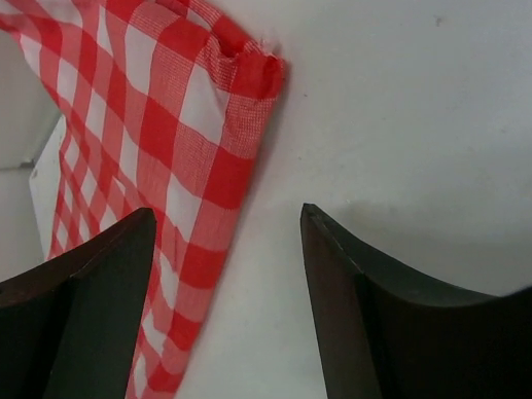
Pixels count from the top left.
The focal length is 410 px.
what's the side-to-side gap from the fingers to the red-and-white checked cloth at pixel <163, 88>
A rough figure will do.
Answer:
left: 4 cm
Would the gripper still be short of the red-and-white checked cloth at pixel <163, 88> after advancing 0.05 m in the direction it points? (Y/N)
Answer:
Y
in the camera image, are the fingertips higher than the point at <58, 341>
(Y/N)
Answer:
Y
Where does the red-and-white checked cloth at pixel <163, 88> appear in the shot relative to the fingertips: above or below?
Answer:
above
